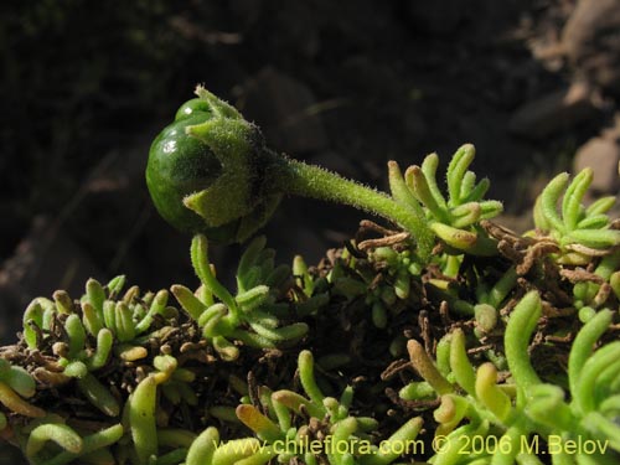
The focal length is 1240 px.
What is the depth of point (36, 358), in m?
0.087
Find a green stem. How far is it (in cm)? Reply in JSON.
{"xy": [352, 197], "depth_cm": 9.4}
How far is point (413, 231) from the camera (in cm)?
9.1
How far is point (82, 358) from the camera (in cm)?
8.8
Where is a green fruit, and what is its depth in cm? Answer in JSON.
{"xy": [211, 171], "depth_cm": 9.2}
